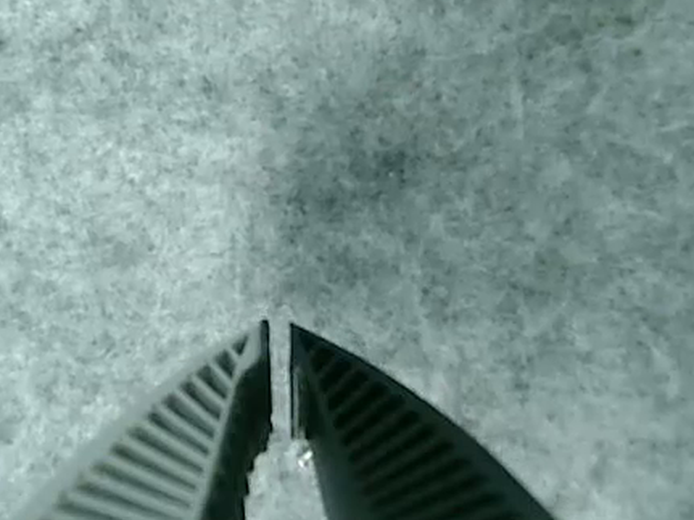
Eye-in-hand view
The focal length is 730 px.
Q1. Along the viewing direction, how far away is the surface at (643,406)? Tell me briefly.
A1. Roughly 136 millimetres from the viewpoint.

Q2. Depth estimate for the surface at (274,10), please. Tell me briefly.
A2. It's about 121 millimetres away.

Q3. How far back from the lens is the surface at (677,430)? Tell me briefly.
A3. It's 137 millimetres away.

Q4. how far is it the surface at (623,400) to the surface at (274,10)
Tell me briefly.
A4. 94 millimetres

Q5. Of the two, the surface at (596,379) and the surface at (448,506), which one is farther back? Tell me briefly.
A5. The surface at (596,379) lies farther out.

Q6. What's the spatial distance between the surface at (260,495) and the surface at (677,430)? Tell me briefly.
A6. My estimate is 80 millimetres.

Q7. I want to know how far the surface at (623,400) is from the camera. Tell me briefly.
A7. Maybe 136 millimetres.

